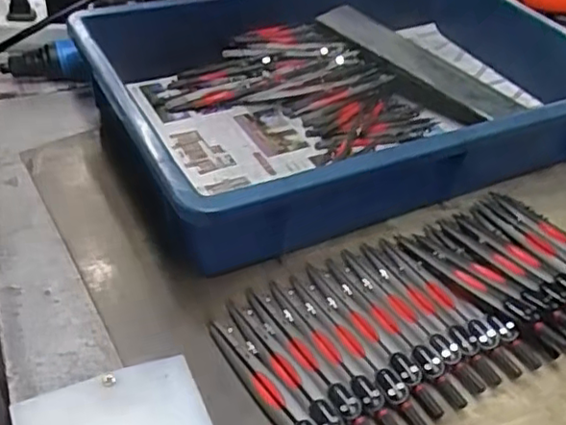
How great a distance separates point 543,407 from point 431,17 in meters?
0.480

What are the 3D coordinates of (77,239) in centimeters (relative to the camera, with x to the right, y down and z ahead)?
(-14.2, 1.9, 43.2)

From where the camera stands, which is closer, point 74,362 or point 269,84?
point 74,362

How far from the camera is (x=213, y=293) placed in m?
0.414

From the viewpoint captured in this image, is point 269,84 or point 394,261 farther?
point 269,84

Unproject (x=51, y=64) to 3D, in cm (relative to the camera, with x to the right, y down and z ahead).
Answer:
(-21.4, -13.7, 57.6)

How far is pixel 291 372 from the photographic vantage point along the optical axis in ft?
1.167

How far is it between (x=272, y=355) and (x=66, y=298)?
0.451ft

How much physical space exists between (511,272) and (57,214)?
324mm

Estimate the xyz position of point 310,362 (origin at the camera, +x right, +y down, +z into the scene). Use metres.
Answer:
(0.016, 0.087, 0.361)

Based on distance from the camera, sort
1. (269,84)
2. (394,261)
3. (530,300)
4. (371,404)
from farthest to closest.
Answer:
(269,84), (394,261), (530,300), (371,404)

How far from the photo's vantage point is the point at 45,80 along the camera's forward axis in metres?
0.578

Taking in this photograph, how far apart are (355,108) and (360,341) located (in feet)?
0.849

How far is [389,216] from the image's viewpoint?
0.469m

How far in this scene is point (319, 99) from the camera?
0.568 meters

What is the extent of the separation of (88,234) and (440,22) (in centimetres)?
47.6

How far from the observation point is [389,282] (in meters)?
0.419

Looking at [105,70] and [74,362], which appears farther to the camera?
[105,70]

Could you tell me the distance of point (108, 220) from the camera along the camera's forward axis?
1.475 ft

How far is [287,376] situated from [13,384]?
15.1 centimetres

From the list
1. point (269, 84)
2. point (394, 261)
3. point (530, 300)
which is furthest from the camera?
point (269, 84)

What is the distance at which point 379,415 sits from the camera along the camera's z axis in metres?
0.341

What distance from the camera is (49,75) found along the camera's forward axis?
1.904 feet
